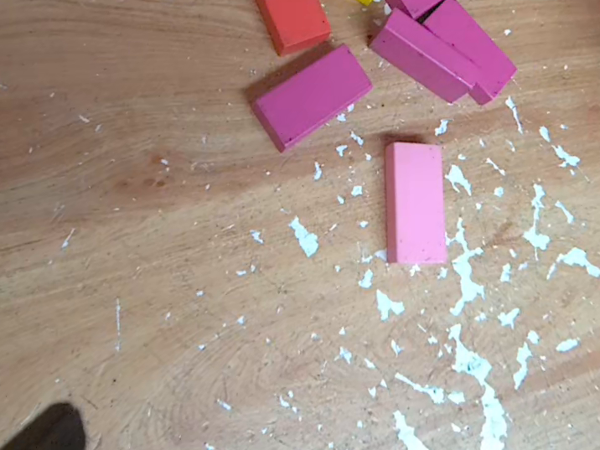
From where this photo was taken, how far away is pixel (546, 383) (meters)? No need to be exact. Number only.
0.32

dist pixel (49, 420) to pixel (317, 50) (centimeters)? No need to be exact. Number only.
24

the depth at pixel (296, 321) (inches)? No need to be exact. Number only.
12

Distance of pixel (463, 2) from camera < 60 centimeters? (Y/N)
Y

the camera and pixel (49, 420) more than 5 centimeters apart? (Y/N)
Y

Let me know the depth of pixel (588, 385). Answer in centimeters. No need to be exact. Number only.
32

